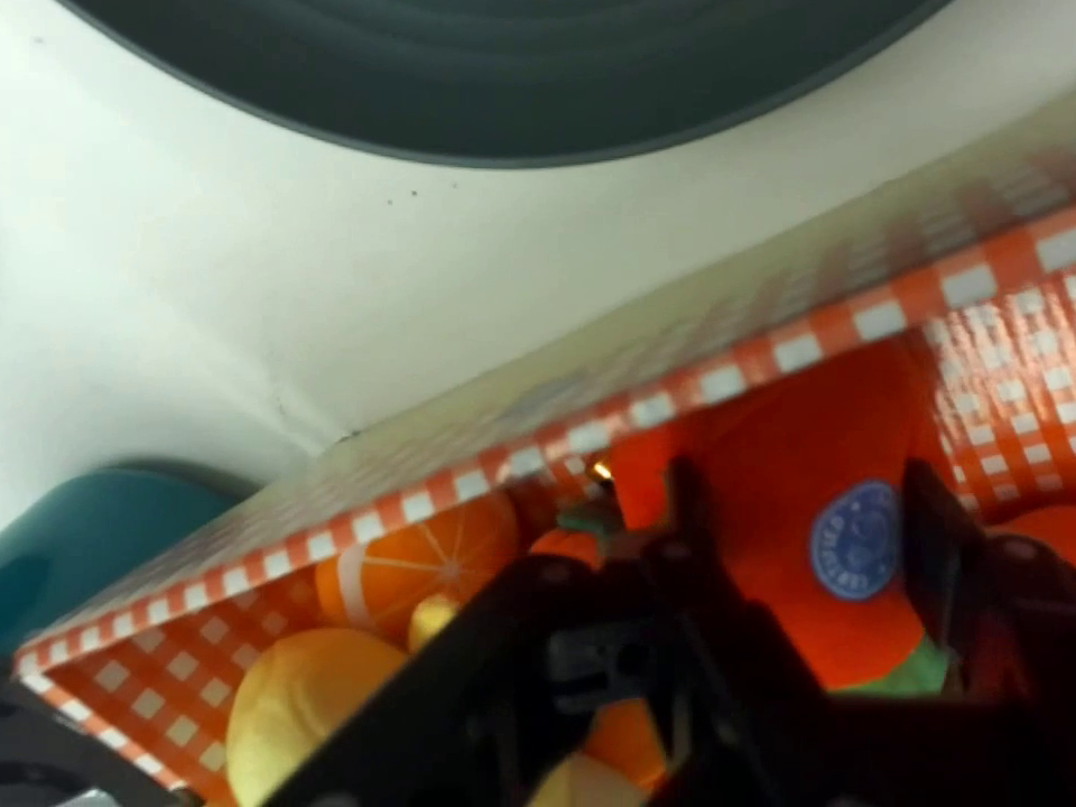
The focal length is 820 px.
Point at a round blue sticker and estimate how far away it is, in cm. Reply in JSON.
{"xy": [855, 541], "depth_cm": 15.1}
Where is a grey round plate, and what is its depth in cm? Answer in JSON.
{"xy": [516, 94], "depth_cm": 16.9}
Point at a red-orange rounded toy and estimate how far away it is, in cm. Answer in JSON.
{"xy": [768, 555], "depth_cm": 14.9}
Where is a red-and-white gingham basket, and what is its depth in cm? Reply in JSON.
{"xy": [723, 385], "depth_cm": 10.8}
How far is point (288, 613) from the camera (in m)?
0.221
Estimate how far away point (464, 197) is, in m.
0.203
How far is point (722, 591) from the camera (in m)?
0.114
